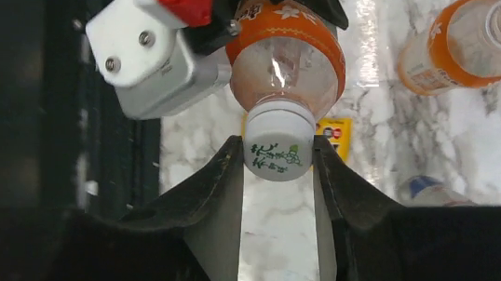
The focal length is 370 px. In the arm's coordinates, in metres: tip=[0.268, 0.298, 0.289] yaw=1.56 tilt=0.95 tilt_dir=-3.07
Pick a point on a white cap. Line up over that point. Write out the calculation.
White cap: pixel (279, 126)
Spot straight below the gripper: (280, 144)
Error right in the image: about 0.002 m
Error up in the image: about 0.008 m
Image right, in the arm's axes = (cos(yaw), sin(yaw)) = (cos(1.56), sin(1.56)) = (0.011, 1.000)
Image up, in the arm's axes = (-sin(yaw), cos(yaw)) = (-1.000, 0.011)
Move = error right * image right + error up * image up = 0.002 * (0.011, 1.000) + 0.008 * (-1.000, 0.011) = (-0.008, 0.002) m
New position = tip + move = (0.268, 0.298) + (-0.008, 0.002) = (0.260, 0.300) m
Length of the move = sqrt((-0.008)^2 + 0.002^2) = 0.008 m
Already lined up (within 0.02 m)? 0.008 < 0.02, so yes
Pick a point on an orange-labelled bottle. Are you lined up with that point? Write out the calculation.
Orange-labelled bottle: pixel (476, 43)
Spot straight below the gripper: (280, 144)
Error right in the image: about 0.107 m
Error up in the image: about 0.056 m
Image right, in the arm's axes = (cos(yaw), sin(yaw)) = (cos(1.56), sin(1.56)) = (0.011, 1.000)
Image up, in the arm's axes = (-sin(yaw), cos(yaw)) = (-1.000, 0.011)
Move = error right * image right + error up * image up = 0.107 * (0.011, 1.000) + 0.056 * (-1.000, 0.011) = (-0.055, 0.108) m
New position = tip + move = (0.268, 0.298) + (-0.055, 0.108) = (0.213, 0.406) m
Length of the move = sqrt((-0.055)^2 + 0.108^2) = 0.121 m
Lined up (within 0.02 m)? 0.121 >= 0.02, so no
